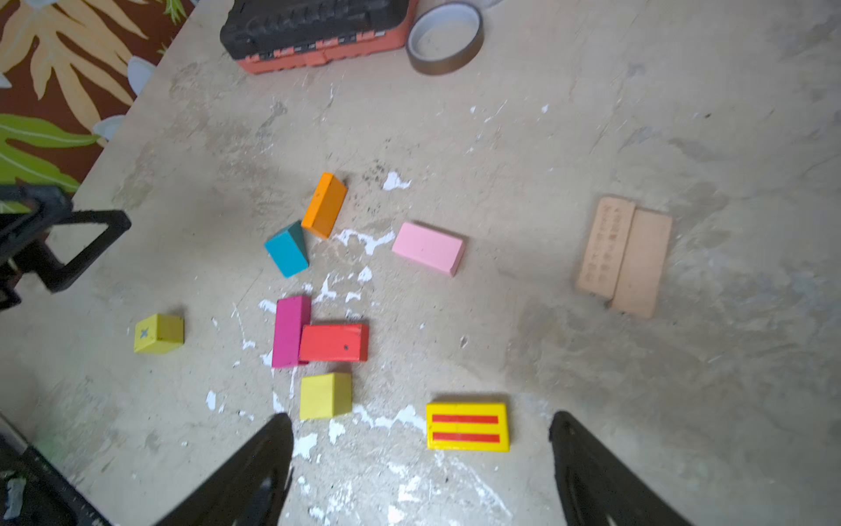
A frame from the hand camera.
Would the tool's pointing direction hit within 1.8 inches of the pink block at (425, 245)?
=> yes
Which ways, and how much each, should the gripper shift so its fingertips land on the tan plank at (614, 212)? I need it in inches. Roughly is fine.
=> 6 inches to the right, 1 inch up and 6 inches forward
The red block at (328, 342) sideways from the fingers: how far? I need it in inches. Roughly is fine.
=> 3 inches to the left
gripper to the striped yellow block at (462, 426): go left or go right?
=> right
